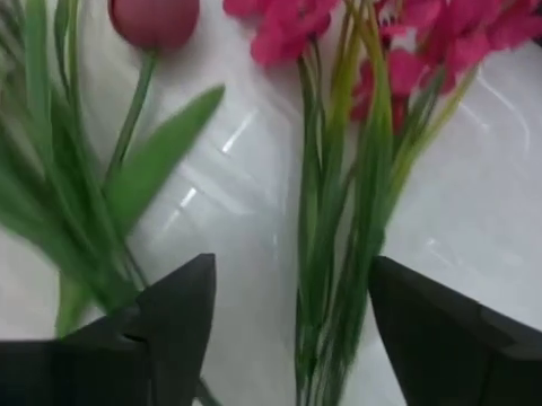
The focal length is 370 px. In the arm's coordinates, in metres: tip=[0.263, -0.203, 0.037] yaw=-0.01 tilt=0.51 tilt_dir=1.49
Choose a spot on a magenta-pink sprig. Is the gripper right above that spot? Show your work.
Magenta-pink sprig: at (375, 193)
Going straight down, the gripper lands at: (284, 264)
Offset right in the image ≈ 0.028 m
Offset up in the image ≈ 0.023 m
Image right, in the arm's axes = (cos(yaw), sin(yaw)) = (cos(-0.01), sin(-0.01)) = (1.000, -0.010)
Image up, in the arm's axes = (-sin(yaw), cos(yaw)) = (0.010, 1.000)
Move = offset right * image right + offset up * image up = 0.028 * (1.000, -0.010) + 0.023 * (0.010, 1.000) = (0.028, 0.023) m
New position = tip + move = (0.263, -0.203) + (0.028, 0.023) = (0.291, -0.180) m
Distance to move = sqrt(0.028^2 + 0.023^2) = 0.036 m
Lined up (within 0.02 m)? 0.036 >= 0.02, so no
